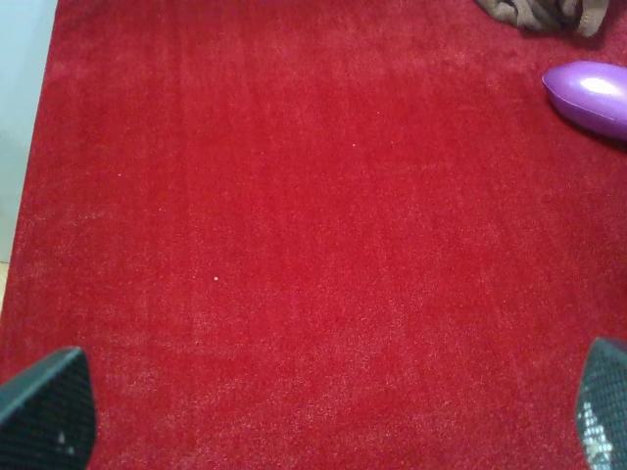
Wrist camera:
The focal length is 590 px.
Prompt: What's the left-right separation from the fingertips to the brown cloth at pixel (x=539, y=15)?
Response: Right: 17.5 centimeters

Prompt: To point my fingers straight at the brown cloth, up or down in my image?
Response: Up

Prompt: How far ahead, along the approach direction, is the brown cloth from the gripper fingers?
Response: 40.9 centimeters

